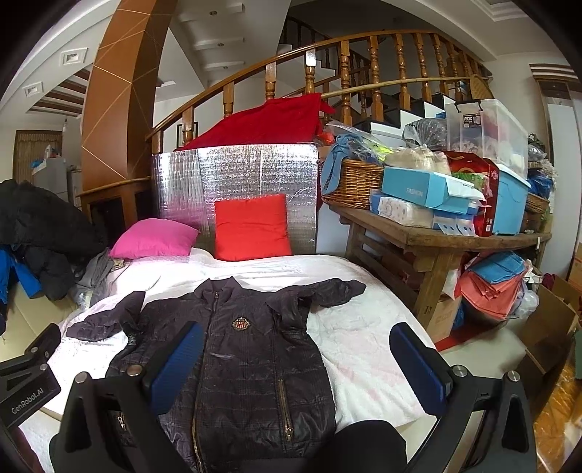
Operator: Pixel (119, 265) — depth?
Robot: Approx. 74.9 centimetres.
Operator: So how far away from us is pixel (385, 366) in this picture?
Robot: Approx. 44.4 centimetres.
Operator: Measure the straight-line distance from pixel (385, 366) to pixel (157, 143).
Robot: Approx. 153.4 centimetres.
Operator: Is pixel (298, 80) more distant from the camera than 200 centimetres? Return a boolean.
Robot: True
